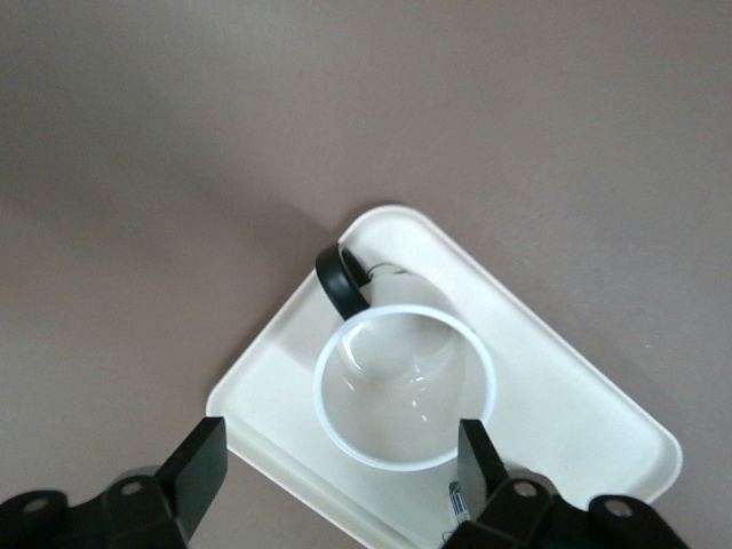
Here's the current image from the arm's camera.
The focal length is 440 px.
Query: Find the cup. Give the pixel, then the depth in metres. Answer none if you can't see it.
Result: <403, 387>, 0.32 meters
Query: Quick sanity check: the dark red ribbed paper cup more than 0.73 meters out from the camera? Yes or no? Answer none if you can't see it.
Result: none
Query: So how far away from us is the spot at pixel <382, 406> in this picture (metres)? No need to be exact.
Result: Looking through the camera, the spot at pixel <382, 406> is about 0.31 meters away.
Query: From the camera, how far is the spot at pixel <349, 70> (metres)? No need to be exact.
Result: Along the camera's viewing axis, the spot at pixel <349, 70> is 0.27 meters out.
